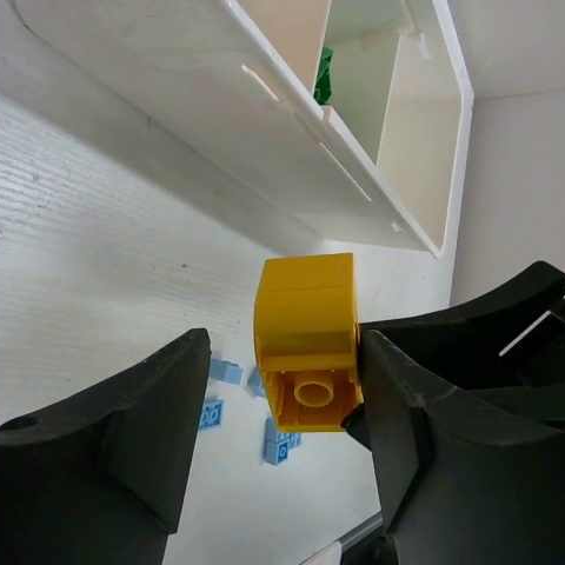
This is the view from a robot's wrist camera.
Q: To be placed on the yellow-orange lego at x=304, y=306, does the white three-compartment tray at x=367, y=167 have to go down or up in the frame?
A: Down.
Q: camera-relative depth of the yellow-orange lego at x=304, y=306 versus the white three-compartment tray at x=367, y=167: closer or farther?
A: Closer.
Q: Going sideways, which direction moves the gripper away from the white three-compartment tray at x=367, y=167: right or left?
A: Left.
